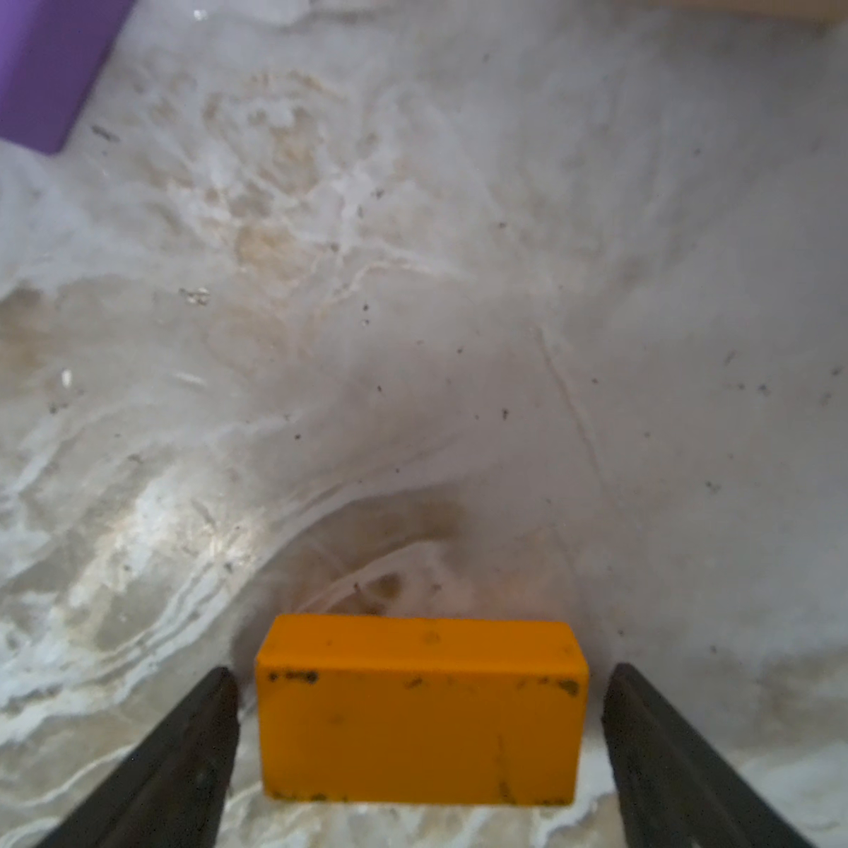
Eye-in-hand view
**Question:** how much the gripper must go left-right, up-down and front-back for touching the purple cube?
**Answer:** left: 53 millimeters; up: 99 millimeters; forward: 15 millimeters

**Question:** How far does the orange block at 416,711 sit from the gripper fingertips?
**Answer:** 12 millimeters

